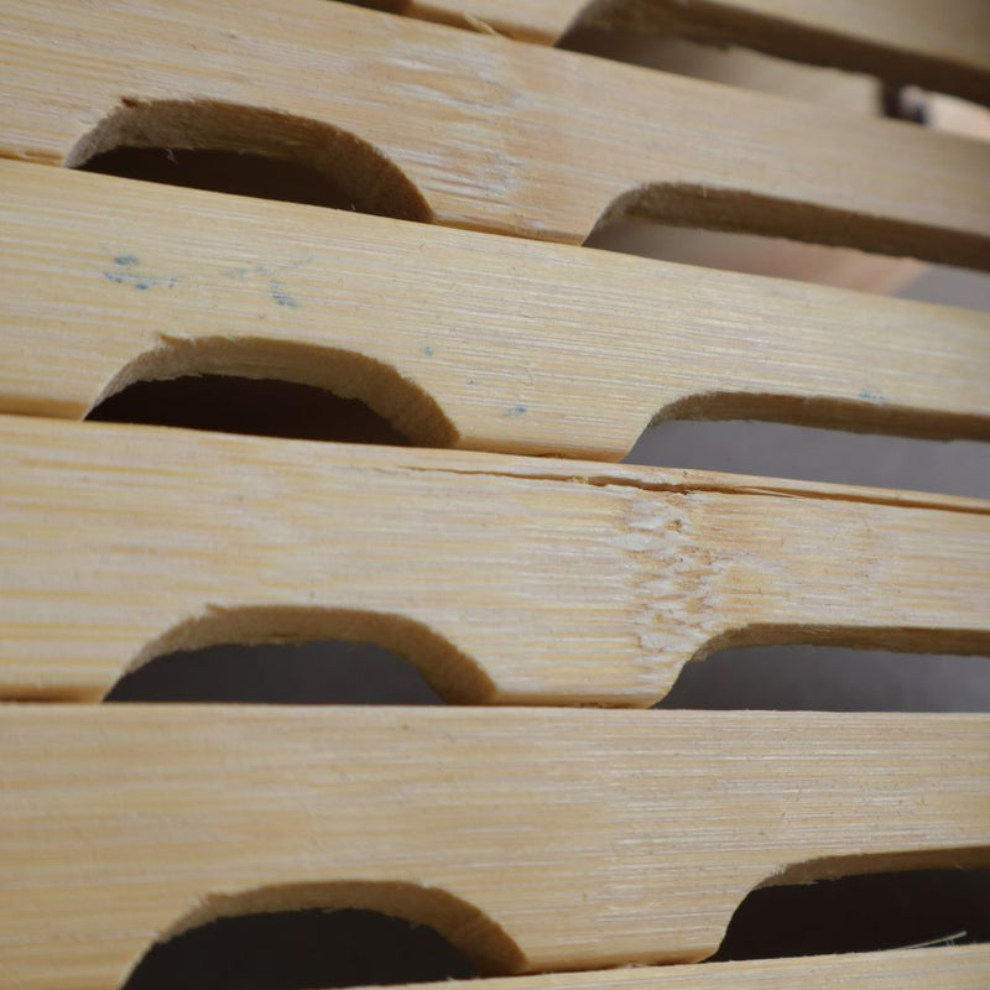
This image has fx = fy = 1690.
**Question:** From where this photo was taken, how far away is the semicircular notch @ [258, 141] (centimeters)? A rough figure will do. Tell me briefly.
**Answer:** Close to 16 cm.

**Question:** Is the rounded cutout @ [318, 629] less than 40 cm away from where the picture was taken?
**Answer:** yes

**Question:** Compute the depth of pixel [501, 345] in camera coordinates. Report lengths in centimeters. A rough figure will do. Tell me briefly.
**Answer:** 16 cm or so.

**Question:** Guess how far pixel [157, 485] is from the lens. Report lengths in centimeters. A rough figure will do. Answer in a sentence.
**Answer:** That's 14 cm.

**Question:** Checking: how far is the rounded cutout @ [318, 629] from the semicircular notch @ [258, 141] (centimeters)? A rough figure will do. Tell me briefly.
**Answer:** Straight line: 5 cm.

